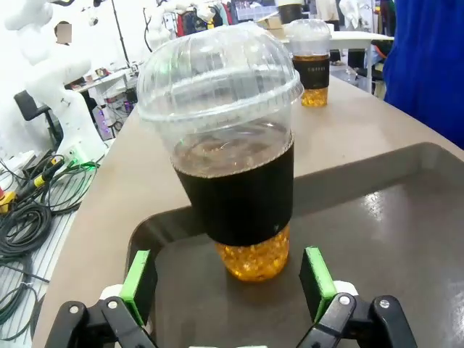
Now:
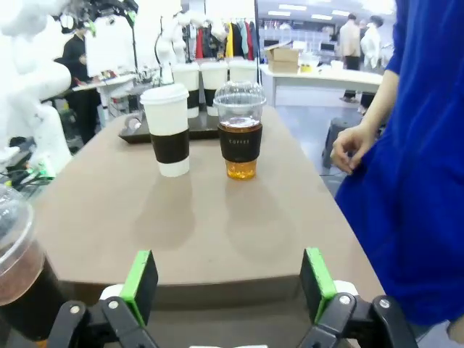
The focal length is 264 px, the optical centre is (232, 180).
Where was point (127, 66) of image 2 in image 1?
[119, 61]
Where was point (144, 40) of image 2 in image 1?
[130, 35]
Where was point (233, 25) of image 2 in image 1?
[210, 7]
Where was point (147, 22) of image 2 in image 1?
[130, 15]
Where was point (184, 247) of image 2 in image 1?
[312, 155]
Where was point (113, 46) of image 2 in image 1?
[102, 43]
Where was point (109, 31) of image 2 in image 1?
[94, 31]
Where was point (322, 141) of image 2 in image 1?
hidden
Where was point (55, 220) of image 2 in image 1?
[143, 173]
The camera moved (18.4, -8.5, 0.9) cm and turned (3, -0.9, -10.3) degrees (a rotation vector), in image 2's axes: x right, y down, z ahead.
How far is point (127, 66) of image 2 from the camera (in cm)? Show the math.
In image 1: (119, 61)
Lens distortion: too large to triangulate
Estimated depth ~ 240.4 cm
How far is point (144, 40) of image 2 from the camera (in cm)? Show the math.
In image 1: (130, 35)
Lens distortion: too large to triangulate
Estimated depth ~ 237.0 cm
